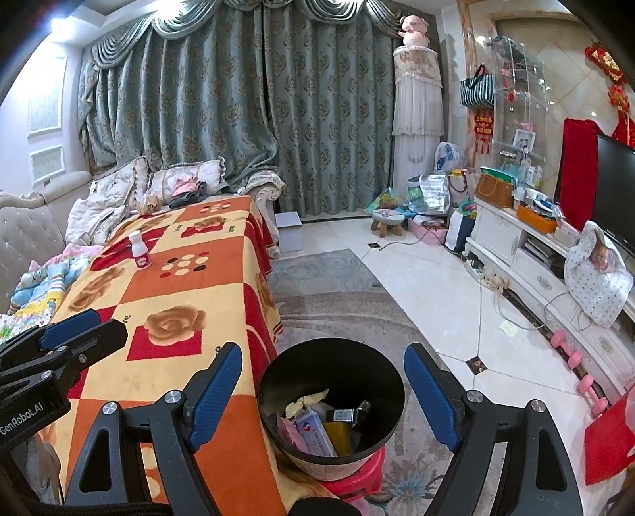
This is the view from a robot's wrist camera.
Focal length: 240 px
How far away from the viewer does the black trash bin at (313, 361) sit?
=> 39.8 centimetres
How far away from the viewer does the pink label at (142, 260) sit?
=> 55.8 centimetres
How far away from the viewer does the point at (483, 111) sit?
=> 125.6 centimetres
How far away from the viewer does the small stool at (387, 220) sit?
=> 180.2 centimetres
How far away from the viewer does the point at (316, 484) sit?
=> 30.2 centimetres
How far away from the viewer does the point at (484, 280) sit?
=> 131.8 centimetres
